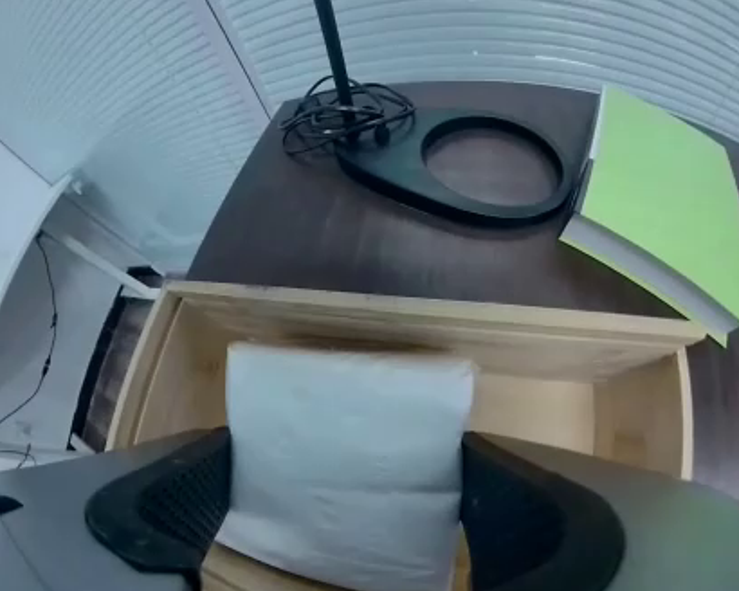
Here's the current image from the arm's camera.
For this image, determine the depth of the white tissue pack at pixel (345, 458). Reply in plain English.
7.4 cm or so.

depth from camera for the holder at pixel (377, 170)
Reply in plain English.
The depth is 21.1 cm.

Looking at this photo, is point (572, 406) or point (460, 379) farther from where the picture was taken? Reply in plain English.
Point (572, 406) sits farther back.

how far is the white tissue pack at pixel (345, 458) from the holder at pixel (377, 170) in real life
Reply in plain English.
The distance is about 20.4 cm.

Not the pixel distance, the real one: how far is point (501, 161) from point (168, 249)? Reply in plain English.
approx 135.1 cm

If I'm looking through this camera, how far away is point (364, 181)? Reply in plain English.
The depth is 22.2 cm.

